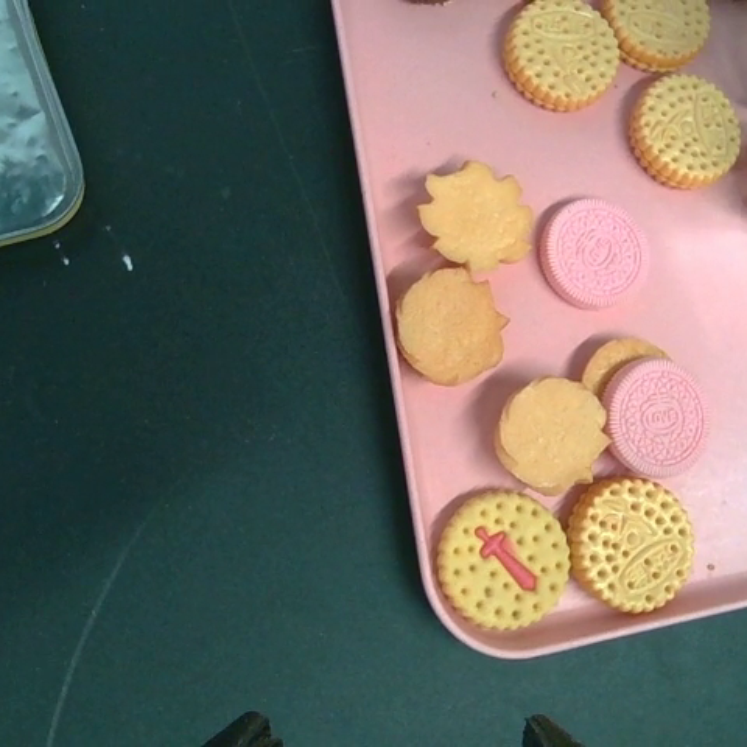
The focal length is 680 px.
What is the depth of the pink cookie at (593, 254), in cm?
27.1
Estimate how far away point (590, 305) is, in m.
0.26
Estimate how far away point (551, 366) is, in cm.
25.9
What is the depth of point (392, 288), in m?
0.25
